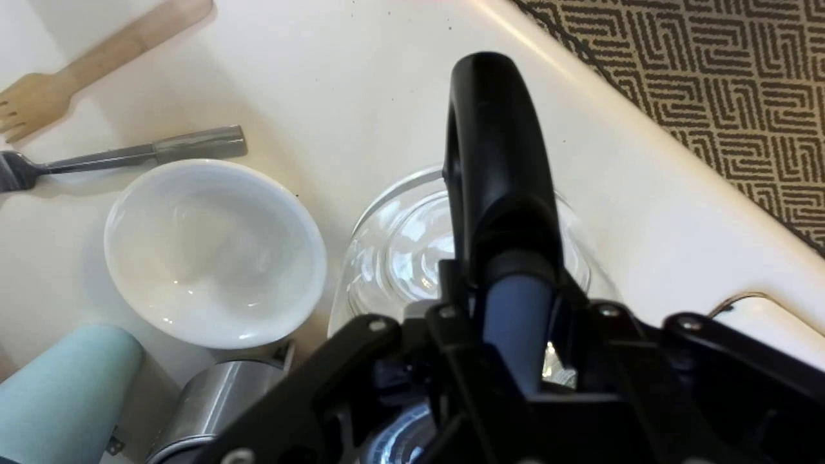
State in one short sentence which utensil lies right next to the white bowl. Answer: The metal fork lies right next to the white bowl.
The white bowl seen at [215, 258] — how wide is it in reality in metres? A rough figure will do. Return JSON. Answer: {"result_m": 0.14}
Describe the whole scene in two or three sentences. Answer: A black gripper reaches over a white surface holding a white bowl, a clear glass dish, a metal cup and a light teal object. A wooden fork and a metal fork lie toward the left side. Beyond the surface's edge, a brown and black geometric-patterned floor covering is visible at the upper right.
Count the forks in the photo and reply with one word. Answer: Two
